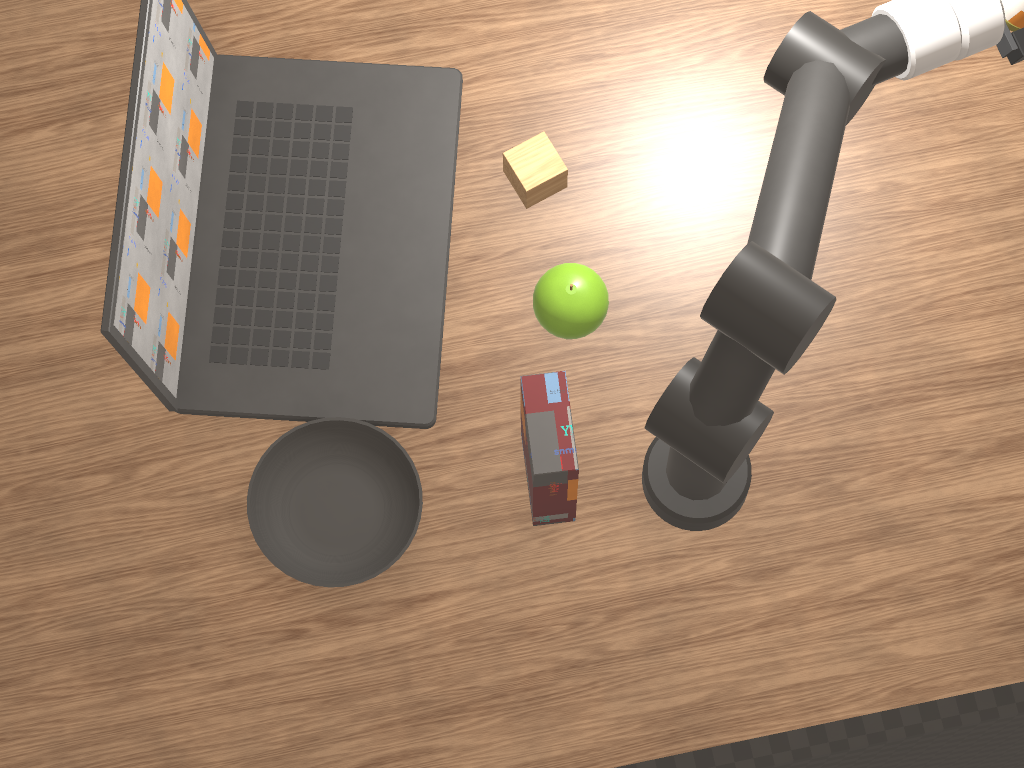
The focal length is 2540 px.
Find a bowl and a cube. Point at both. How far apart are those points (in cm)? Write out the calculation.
Bowl: at (334, 502), depth ≈ 230.5 cm
Cube: at (535, 170), depth ≈ 235.9 cm
Offset across the image ≈ 35.7 cm
Depth offset = 235.9 - 230.5 = 5.4 cm
Distance = √(offset across the image² + depth offset²) = √(35.7² + 5.4²) = 36.1 cm
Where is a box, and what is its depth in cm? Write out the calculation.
Pixel: (549, 448)
Edge pixels: (523, 451), (575, 444)
Span in the image = √((575 - 523)² + (451 - 444)²) = 52 px
Physical span ≈ 4.6 cm
Distance = focal length × physical span / span in the image = 2540 × 4.6 / 52 = 224.7 cm
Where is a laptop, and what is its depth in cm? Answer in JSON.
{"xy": [282, 230], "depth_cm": 237.7}
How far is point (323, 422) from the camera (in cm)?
230.0
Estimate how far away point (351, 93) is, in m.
2.420
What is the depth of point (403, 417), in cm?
232.1
